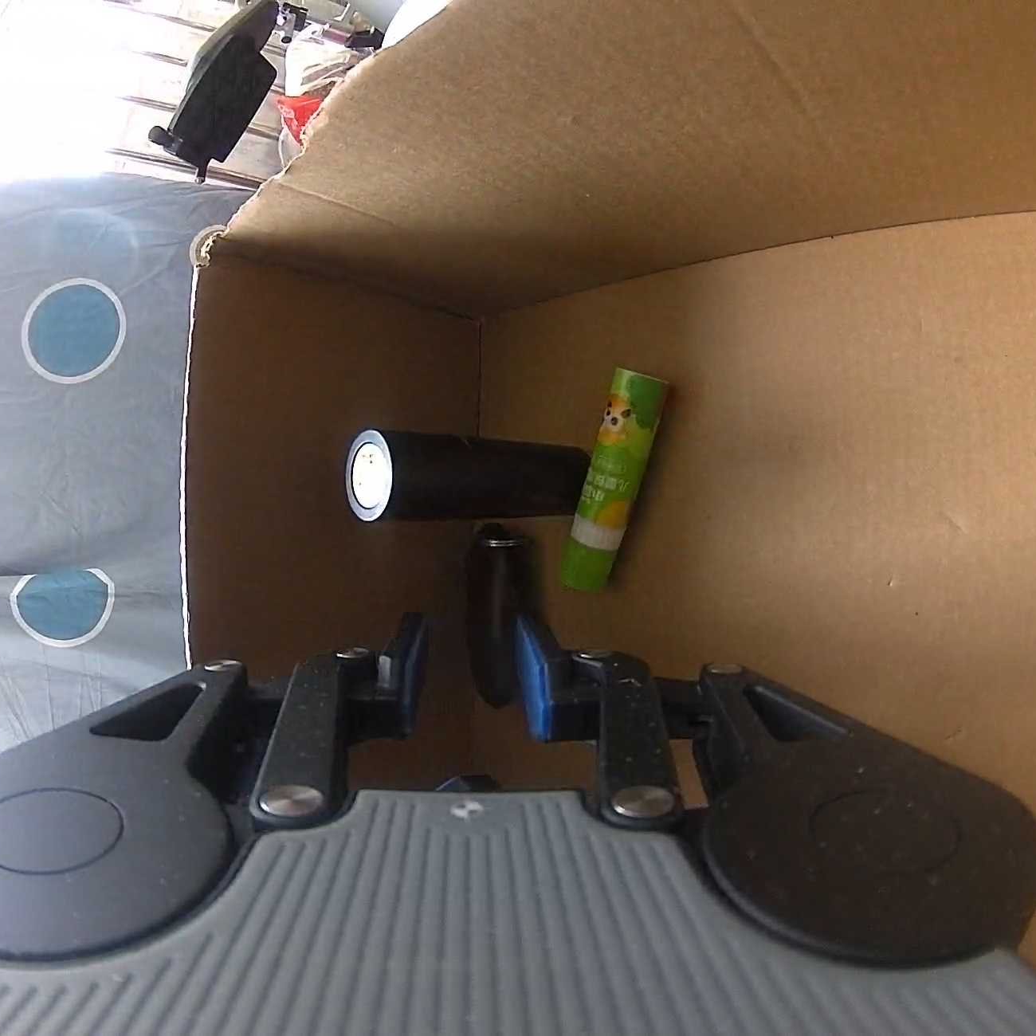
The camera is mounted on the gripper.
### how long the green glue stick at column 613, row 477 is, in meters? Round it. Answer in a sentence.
Based on the photo, the length of the green glue stick at column 613, row 477 is estimated at 0.07 meters.

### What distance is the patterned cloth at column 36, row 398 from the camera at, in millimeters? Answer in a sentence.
The depth of the patterned cloth at column 36, row 398 is 941 millimeters.

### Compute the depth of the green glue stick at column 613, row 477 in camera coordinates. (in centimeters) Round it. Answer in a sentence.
The green glue stick at column 613, row 477 is at a depth of 17 centimeters.

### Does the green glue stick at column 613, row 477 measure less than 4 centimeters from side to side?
Yes.

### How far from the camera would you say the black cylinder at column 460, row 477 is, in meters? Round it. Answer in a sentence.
The camera is separated from the black cylinder at column 460, row 477 by 0.15 meters.

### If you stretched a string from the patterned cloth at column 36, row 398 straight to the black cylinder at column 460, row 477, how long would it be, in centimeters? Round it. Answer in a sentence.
Measured in 3D, the distance from the patterned cloth at column 36, row 398 to the black cylinder at column 460, row 477 is 117 centimeters.

